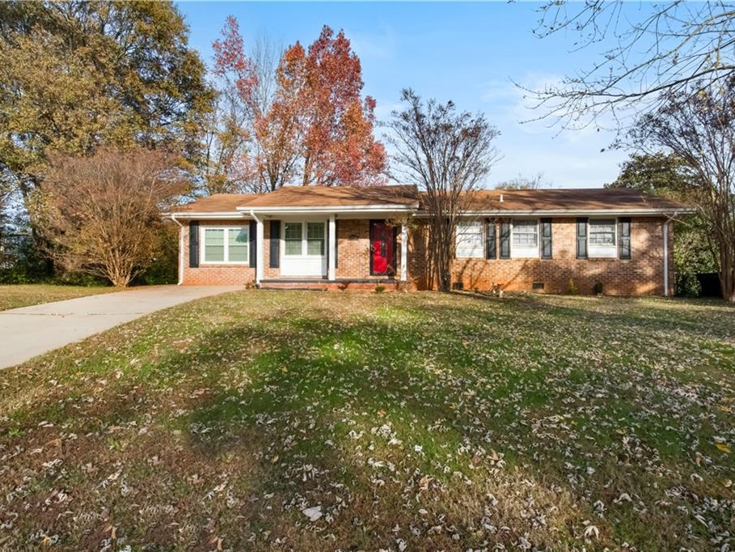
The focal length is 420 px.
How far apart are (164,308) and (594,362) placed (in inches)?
291

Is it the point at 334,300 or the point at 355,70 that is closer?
the point at 334,300

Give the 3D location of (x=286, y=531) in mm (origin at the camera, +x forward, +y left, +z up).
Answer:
(2324, 440, -1393)

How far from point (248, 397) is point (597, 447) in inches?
115

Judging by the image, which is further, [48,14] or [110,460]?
[48,14]

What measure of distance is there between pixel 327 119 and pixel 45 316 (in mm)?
18844

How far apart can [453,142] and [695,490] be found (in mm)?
10682

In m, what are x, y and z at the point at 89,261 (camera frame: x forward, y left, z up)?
(13.75, 8.89, 0.48)

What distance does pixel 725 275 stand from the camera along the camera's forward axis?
12.3 meters

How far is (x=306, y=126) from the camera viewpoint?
23590mm

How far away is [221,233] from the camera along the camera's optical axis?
15.6 metres

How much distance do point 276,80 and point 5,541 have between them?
84.6 feet

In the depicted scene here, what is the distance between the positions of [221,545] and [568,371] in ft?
13.1

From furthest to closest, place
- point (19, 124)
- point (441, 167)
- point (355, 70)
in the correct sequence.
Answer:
point (355, 70), point (19, 124), point (441, 167)

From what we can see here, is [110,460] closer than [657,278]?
Yes

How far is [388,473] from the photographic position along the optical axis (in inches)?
113

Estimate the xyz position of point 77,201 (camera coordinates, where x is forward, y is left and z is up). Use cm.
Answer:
(1350, 910, 232)

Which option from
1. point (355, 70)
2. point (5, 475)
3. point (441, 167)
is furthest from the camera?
point (355, 70)

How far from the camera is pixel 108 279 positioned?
15303 millimetres

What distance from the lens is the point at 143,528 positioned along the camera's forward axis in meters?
2.37

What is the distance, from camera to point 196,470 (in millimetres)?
2880

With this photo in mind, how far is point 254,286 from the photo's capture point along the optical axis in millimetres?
13648

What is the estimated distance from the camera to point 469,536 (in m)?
2.29
